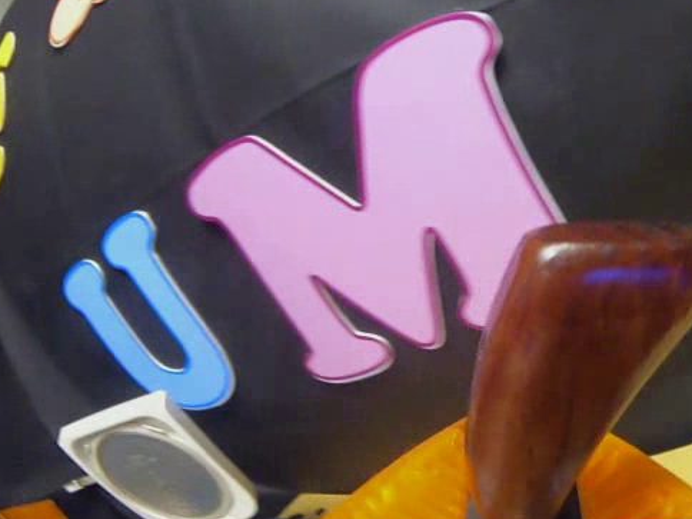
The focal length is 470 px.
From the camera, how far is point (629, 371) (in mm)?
59

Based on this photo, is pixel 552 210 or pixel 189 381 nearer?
pixel 552 210

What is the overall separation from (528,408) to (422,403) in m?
0.47

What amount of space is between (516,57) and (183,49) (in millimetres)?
365

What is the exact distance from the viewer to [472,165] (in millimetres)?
349

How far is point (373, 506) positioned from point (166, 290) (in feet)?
1.75

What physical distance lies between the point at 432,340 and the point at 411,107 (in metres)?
0.25

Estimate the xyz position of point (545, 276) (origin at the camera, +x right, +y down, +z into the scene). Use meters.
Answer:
(0.028, 0.003, 0.060)

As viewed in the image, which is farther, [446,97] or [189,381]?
[189,381]

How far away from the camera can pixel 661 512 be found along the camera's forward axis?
0.07 m

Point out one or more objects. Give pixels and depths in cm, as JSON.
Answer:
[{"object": "spoon", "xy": [575, 362], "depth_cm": 6.0}]

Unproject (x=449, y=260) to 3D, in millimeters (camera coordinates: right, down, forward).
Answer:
(91, 2, 393)

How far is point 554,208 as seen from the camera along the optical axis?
1.114 ft

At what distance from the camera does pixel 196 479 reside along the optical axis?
1.678 ft

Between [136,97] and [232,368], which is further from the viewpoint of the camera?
[232,368]

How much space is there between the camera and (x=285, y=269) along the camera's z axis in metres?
0.47

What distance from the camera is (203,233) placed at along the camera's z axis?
19.86 inches

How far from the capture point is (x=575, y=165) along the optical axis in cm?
32.2
